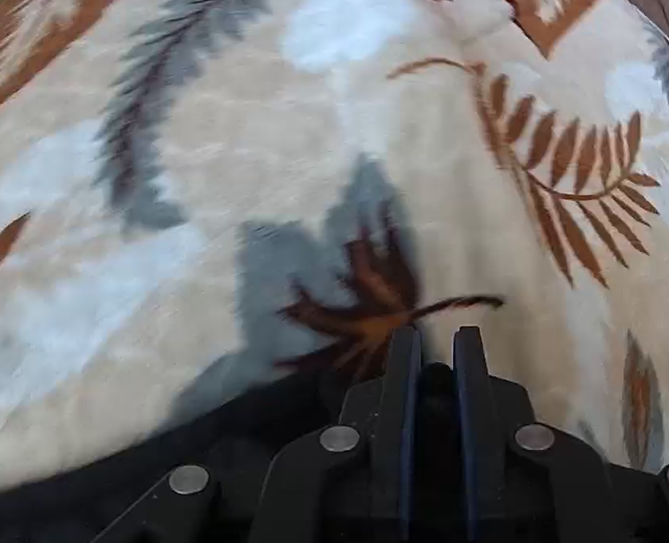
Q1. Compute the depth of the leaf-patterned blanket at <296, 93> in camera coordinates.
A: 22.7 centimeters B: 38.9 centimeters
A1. A: 22.7 centimeters

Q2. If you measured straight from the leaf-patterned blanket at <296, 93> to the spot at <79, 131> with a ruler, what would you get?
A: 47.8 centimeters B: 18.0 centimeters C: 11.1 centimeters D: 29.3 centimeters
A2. C: 11.1 centimeters

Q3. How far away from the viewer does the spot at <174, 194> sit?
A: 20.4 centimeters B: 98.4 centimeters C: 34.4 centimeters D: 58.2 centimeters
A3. A: 20.4 centimeters

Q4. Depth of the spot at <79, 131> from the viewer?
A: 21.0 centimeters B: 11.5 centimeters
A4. A: 21.0 centimeters

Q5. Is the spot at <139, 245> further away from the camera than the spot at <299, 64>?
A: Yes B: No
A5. B: No

